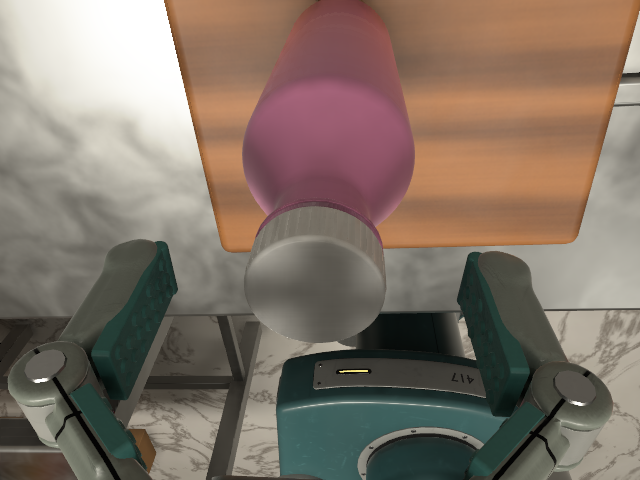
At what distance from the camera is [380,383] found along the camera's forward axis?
55.8cm

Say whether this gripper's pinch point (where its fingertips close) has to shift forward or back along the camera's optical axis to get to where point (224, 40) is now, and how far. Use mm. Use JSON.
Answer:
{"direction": "forward", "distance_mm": 150}

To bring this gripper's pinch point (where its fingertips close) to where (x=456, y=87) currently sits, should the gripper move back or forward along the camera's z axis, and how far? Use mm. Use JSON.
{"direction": "forward", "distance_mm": 157}

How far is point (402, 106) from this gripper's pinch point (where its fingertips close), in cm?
6.7

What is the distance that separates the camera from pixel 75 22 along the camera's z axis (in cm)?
29.6

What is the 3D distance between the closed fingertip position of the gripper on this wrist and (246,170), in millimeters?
49

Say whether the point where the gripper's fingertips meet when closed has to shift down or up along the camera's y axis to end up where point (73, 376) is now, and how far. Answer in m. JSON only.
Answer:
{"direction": "down", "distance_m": 0.017}

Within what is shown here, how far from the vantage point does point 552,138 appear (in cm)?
29.1

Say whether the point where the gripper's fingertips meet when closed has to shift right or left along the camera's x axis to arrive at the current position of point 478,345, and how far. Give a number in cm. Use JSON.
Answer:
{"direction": "right", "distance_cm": 3.5}

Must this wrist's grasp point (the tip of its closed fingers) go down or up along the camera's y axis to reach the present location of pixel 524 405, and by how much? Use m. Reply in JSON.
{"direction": "down", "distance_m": 0.021}

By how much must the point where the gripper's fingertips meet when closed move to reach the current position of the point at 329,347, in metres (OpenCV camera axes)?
(0.034, 0.367, 1.589)

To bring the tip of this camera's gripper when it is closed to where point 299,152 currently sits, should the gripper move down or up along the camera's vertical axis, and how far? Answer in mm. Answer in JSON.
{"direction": "up", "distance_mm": 30}

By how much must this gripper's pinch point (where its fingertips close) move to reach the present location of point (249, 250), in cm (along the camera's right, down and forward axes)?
(-5.0, 0.1, 23.3)

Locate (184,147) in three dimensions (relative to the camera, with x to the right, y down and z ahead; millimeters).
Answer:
(-94, -64, 339)

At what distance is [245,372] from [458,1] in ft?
4.48

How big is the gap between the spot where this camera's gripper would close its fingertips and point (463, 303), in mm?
36

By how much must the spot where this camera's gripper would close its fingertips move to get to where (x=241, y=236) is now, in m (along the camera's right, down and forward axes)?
(-0.054, -0.009, 0.226)

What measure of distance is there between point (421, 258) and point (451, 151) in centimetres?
10.7

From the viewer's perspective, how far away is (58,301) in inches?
17.04

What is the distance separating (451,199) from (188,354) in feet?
5.32
